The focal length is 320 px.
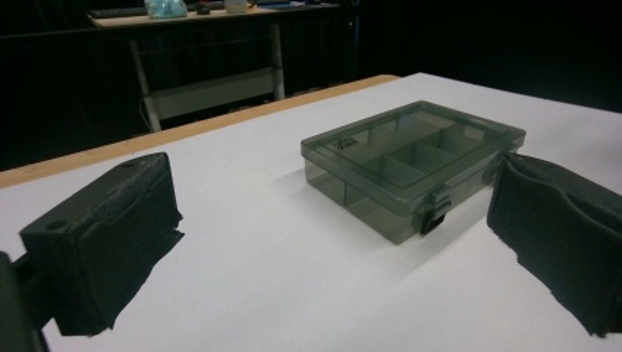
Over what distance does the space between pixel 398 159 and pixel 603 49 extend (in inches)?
27.56

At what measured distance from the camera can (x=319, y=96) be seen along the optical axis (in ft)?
2.16

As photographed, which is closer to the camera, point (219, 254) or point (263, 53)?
point (219, 254)

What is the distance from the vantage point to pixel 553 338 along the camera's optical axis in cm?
18.7

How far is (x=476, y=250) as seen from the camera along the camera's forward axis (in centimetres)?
25.0

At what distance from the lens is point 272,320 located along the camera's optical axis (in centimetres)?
20.1

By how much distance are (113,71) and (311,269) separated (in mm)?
1771

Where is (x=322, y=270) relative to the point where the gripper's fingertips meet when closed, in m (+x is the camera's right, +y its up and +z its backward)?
(-0.002, -0.068, -0.125)

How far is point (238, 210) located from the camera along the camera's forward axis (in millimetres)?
302

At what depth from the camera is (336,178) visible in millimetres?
289

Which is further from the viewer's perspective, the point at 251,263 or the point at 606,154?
the point at 606,154

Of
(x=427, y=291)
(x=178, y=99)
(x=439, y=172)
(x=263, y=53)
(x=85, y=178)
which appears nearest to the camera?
(x=427, y=291)

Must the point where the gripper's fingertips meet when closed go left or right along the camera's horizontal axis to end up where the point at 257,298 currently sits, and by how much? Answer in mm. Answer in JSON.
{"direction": "left", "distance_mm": 46}

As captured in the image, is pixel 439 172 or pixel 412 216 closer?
pixel 412 216

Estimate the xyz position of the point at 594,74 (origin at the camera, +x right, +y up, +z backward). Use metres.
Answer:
(0.630, 0.227, -0.703)

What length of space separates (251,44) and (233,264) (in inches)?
82.49

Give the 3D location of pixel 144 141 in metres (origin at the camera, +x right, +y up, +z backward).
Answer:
(-0.252, 0.052, -0.479)

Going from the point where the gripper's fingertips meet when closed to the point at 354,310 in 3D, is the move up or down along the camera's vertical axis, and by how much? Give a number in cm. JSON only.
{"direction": "down", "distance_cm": 8.5}

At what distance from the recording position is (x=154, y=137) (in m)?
0.49

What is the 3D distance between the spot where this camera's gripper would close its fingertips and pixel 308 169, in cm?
21.5

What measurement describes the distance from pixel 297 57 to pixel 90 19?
149.6cm

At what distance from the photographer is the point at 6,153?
4.869 ft

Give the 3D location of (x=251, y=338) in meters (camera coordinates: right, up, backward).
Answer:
(-0.036, -0.098, -0.191)

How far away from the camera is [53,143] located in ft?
4.80

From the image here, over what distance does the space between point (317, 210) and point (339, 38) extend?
2599mm

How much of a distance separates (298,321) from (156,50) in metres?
1.96

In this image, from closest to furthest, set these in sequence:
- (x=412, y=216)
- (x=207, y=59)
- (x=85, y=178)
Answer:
(x=412, y=216) → (x=85, y=178) → (x=207, y=59)
